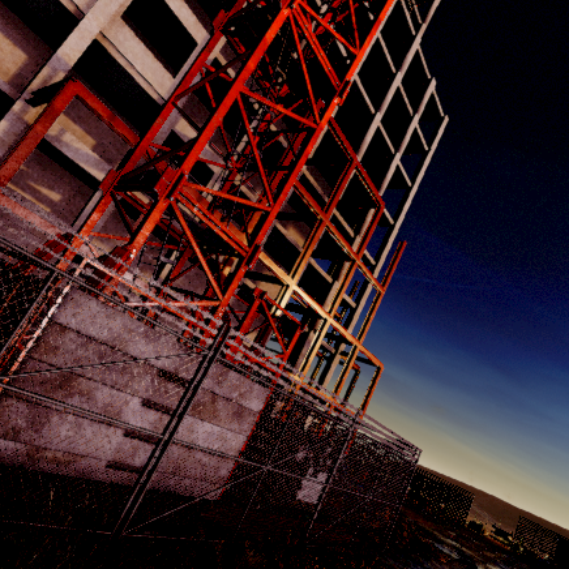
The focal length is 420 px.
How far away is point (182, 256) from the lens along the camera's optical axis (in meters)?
11.0

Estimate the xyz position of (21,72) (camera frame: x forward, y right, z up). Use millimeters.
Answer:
(18949, -11080, 8951)

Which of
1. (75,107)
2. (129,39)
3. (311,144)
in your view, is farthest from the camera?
(75,107)

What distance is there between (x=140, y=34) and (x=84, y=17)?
621cm

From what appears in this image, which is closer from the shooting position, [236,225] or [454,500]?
[236,225]

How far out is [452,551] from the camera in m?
16.1

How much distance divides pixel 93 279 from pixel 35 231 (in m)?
11.7

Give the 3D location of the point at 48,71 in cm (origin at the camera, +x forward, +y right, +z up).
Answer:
(1598, -840, 763)

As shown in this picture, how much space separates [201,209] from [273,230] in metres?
17.9

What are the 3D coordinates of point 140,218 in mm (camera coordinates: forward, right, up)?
(15424, -5099, 2323)

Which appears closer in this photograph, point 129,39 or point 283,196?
point 283,196

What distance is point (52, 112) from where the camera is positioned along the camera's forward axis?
1277cm

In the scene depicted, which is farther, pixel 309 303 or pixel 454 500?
pixel 454 500

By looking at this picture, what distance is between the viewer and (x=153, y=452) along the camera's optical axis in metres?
4.92

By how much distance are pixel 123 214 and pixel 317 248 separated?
93.7ft

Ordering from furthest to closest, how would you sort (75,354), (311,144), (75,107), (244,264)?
(75,107) > (311,144) > (244,264) > (75,354)

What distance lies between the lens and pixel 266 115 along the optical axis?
1222 centimetres

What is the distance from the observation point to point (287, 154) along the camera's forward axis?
64.1 ft

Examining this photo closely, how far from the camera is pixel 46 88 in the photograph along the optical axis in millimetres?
14647

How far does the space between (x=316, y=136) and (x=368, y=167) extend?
27561 millimetres

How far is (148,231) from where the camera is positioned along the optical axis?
25.4 feet

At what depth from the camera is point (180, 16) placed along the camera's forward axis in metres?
19.3

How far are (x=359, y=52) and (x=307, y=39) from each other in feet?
6.43
